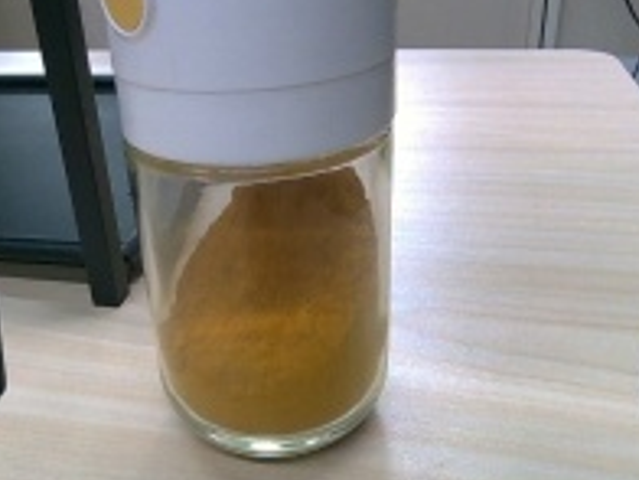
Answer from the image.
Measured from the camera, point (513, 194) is 330 millimetres away.
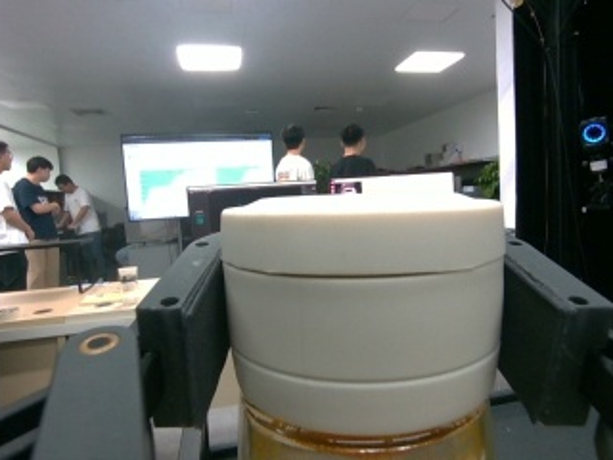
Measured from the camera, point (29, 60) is 3548 millimetres away.
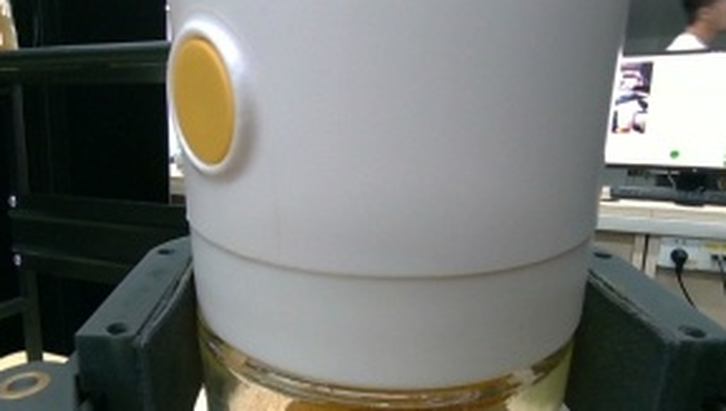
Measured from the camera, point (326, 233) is 61 millimetres away.
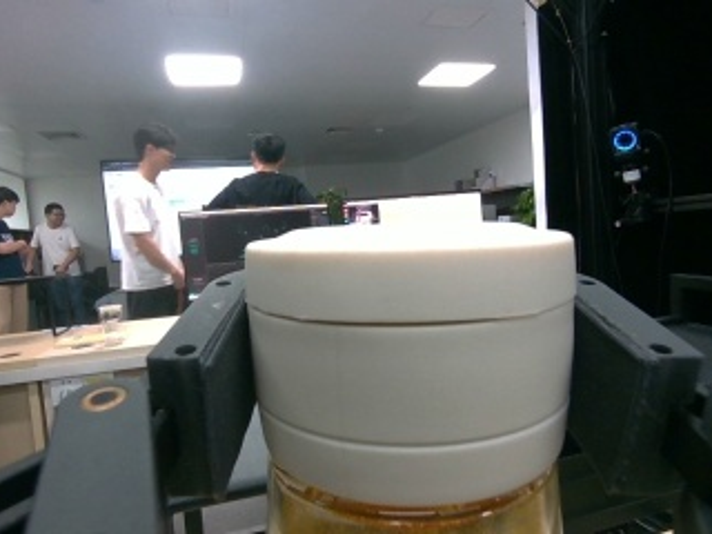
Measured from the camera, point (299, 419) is 69 millimetres away.
